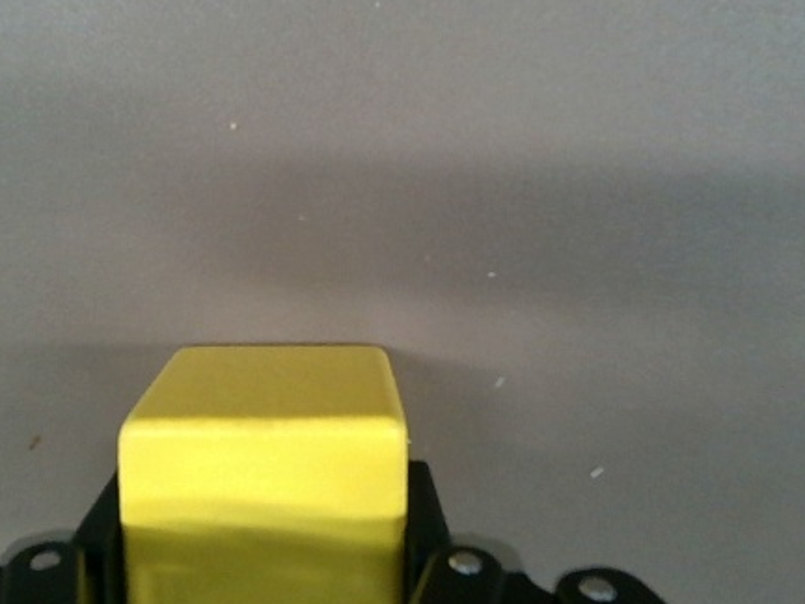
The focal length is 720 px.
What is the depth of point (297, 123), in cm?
16.0
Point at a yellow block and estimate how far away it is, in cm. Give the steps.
Position in the image: (261, 453)
Opposite edges: (122, 511), (405, 511)
Size in the image = 405 - 122 = 283 px
True size ≈ 5.1 cm
Depth = focal length · true size / size in the image = 720 · 5.1 / 283 = 13.0 cm
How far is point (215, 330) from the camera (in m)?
0.171
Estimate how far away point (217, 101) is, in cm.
15.8
